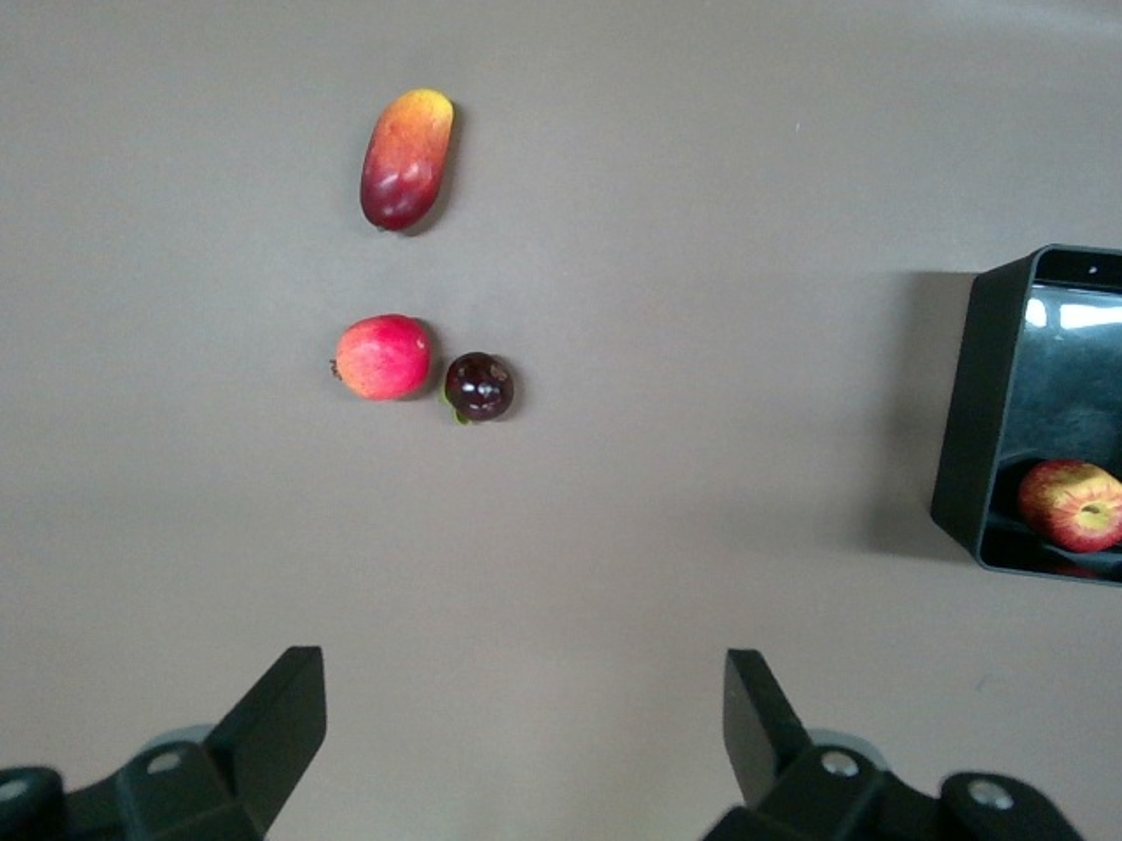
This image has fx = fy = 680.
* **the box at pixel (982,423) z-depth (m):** 0.526
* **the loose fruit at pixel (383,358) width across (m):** 0.081
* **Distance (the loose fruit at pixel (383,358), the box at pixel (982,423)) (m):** 0.482
